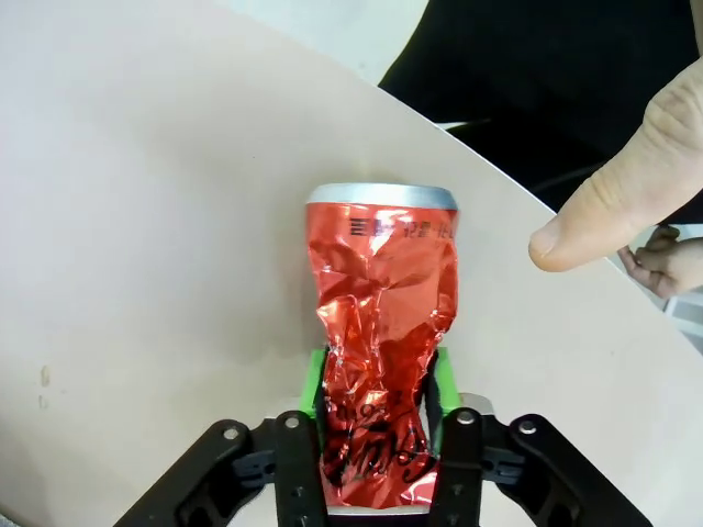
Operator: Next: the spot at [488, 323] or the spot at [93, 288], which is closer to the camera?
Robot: spot at [93, 288]
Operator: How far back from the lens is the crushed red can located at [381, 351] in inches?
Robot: 4.8
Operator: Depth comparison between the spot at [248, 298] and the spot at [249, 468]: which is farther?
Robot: spot at [248, 298]
